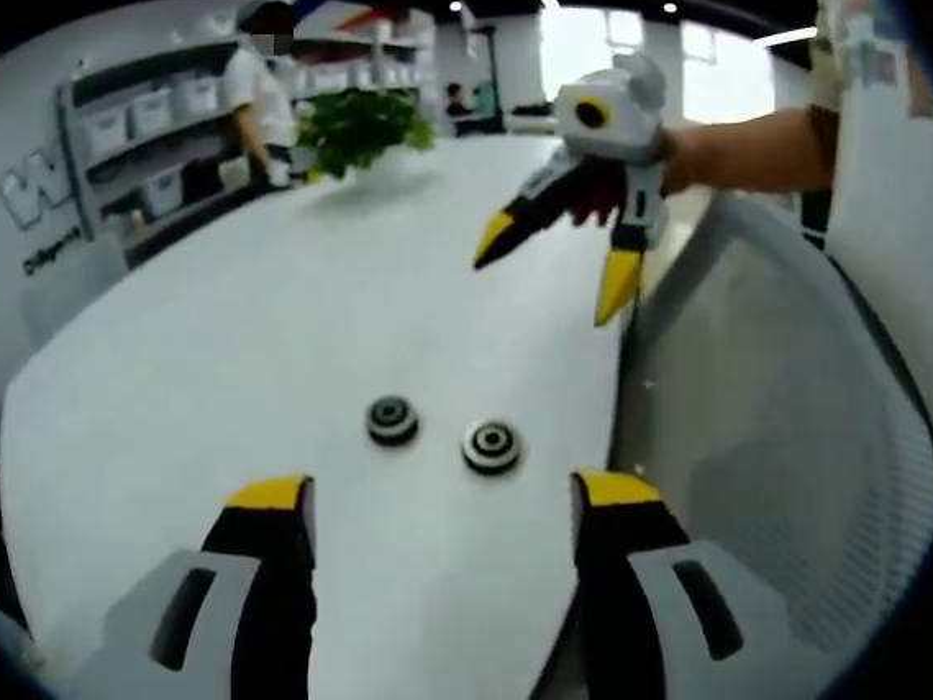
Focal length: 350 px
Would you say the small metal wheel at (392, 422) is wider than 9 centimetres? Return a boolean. False
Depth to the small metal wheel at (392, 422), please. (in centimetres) 26.2
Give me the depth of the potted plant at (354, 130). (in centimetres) 73.9
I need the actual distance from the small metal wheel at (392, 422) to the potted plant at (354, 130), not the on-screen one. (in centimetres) 73.1
